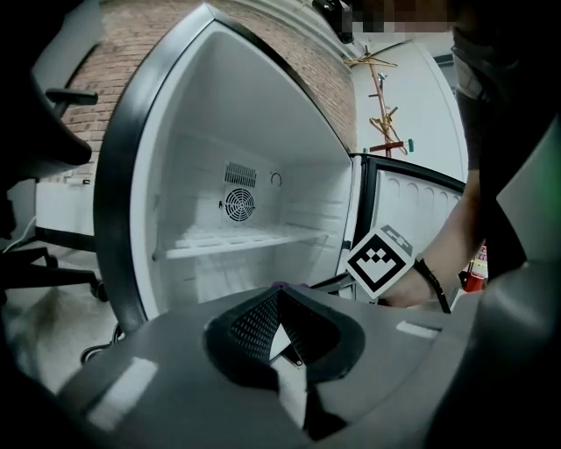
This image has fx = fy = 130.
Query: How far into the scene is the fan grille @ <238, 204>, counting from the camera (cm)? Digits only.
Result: 31.3
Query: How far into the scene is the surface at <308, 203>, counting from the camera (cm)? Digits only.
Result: 38.5
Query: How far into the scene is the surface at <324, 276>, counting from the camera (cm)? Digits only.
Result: 36.0
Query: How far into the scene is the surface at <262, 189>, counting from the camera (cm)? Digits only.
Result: 37.4
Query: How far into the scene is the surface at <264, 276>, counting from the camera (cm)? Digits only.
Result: 44.4
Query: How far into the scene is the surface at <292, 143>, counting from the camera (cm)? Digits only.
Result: 26.0
